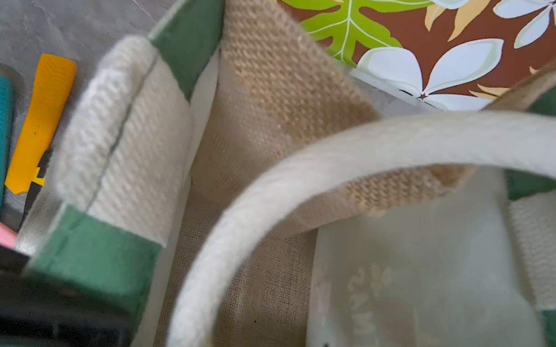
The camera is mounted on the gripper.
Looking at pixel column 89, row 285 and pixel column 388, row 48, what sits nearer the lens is pixel column 89, row 285.
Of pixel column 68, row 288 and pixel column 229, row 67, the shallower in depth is pixel column 68, row 288.
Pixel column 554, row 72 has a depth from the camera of ten centimetres.
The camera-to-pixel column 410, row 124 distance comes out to seven centimetres.
